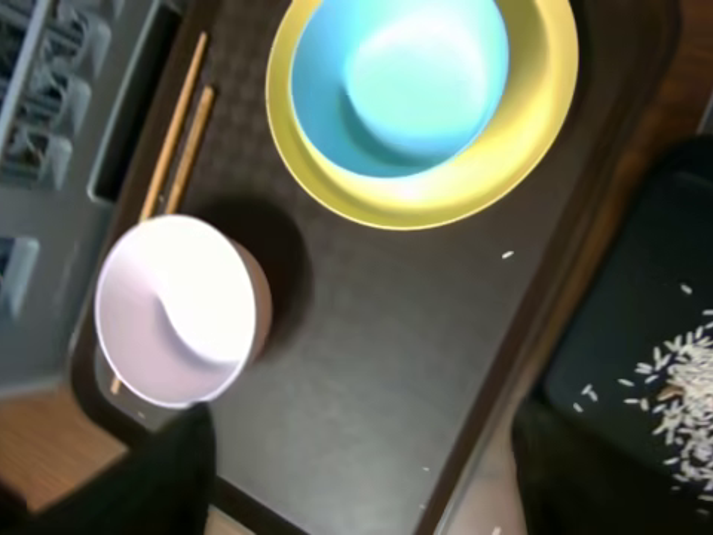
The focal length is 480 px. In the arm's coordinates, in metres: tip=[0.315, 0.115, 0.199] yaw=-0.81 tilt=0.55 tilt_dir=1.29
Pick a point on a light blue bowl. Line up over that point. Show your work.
Light blue bowl: at (400, 60)
Going straight down, the gripper lands at: (458, 338)
Gap right in the image: about -0.034 m
Gap up in the image: about 0.172 m
Image right, in the arm's axes = (cos(yaw), sin(yaw)) = (cos(-0.81), sin(-0.81)) = (0.689, -0.724)
Image up, in the arm's axes = (-sin(yaw), cos(yaw)) = (0.724, 0.689)
Move = gap right * image right + gap up * image up = -0.034 * (0.689, -0.724) + 0.172 * (0.724, 0.689) = (0.101, 0.143) m
Target = tip + move = (0.315, 0.115) + (0.101, 0.143) = (0.416, 0.258) m
Length of the move = sqrt(0.101^2 + 0.143^2) = 0.175 m
Lined up before moving (within 0.02 m)? 0.175 >= 0.02, so no
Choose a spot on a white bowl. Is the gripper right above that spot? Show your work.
White bowl: at (183, 290)
Going straight down, the gripper lands at: (458, 338)
Gap right in the image: about -0.191 m
Gap up in the image: about 0.027 m
Image right, in the arm's axes = (cos(yaw), sin(yaw)) = (cos(-0.81), sin(-0.81)) = (0.689, -0.724)
Image up, in the arm's axes = (-sin(yaw), cos(yaw)) = (0.724, 0.689)
Move = gap right * image right + gap up * image up = -0.191 * (0.689, -0.724) + 0.027 * (0.724, 0.689) = (-0.112, 0.157) m
Target = tip + move = (0.315, 0.115) + (-0.112, 0.157) = (0.203, 0.272) m
Length of the move = sqrt((-0.112)^2 + 0.157^2) = 0.193 m
Lined up (within 0.02 m)? 0.193 >= 0.02, so no
